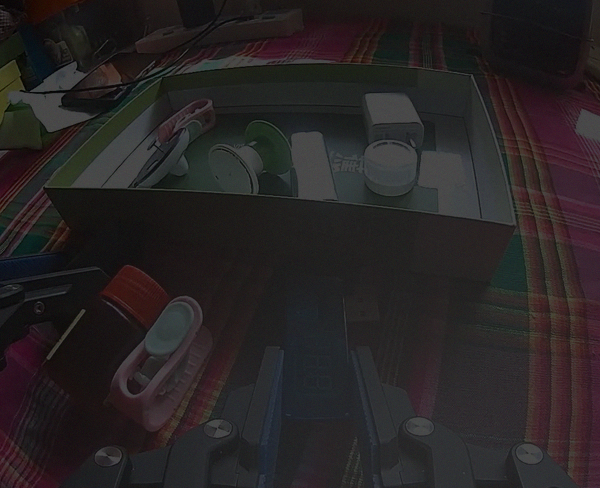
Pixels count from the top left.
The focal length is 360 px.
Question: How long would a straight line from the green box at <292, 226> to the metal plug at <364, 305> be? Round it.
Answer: 4 cm

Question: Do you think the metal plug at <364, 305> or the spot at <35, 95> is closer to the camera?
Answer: the metal plug at <364, 305>

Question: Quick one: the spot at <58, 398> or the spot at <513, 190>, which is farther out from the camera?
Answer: the spot at <513, 190>

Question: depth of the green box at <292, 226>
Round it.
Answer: 15 cm

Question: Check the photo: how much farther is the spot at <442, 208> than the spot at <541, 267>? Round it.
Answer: 3 cm

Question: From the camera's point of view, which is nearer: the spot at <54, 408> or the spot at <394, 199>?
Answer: the spot at <54, 408>

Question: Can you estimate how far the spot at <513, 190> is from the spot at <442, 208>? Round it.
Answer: 5 cm

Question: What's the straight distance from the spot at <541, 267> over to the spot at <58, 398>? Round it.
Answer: 23 cm

